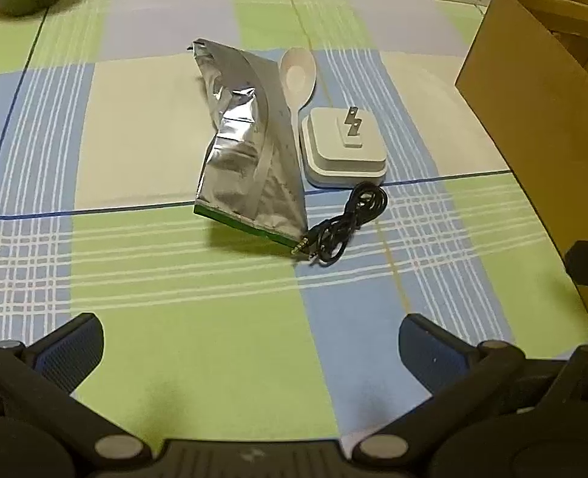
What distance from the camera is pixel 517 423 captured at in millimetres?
65

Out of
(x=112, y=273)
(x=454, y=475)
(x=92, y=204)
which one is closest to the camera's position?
(x=454, y=475)

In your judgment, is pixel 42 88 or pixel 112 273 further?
pixel 42 88

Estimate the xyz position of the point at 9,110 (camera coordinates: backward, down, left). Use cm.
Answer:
(-32.4, -10.9, 24.4)

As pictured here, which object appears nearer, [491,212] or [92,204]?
[92,204]

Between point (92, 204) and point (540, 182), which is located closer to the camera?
point (92, 204)

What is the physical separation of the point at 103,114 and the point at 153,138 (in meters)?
0.05

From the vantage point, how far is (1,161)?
0.975 ft

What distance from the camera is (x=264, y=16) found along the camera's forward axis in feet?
1.48

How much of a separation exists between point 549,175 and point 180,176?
0.30 metres

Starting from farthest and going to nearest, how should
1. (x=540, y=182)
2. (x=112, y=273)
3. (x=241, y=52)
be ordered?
(x=540, y=182) → (x=241, y=52) → (x=112, y=273)

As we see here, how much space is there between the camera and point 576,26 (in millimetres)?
393

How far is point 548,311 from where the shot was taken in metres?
0.31

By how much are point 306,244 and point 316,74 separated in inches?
7.75

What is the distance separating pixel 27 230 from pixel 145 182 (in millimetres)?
93

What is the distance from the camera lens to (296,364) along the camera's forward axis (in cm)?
26.3

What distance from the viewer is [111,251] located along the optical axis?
0.917 ft

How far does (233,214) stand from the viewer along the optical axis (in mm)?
270

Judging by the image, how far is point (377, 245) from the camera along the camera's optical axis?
320mm

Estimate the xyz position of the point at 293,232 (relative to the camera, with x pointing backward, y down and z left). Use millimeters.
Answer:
(-294, -5, 0)

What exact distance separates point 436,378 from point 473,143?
1.103ft

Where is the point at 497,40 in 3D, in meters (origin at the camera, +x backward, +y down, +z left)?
(-0.362, -0.179, -0.192)

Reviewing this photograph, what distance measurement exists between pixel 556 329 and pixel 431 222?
0.13m
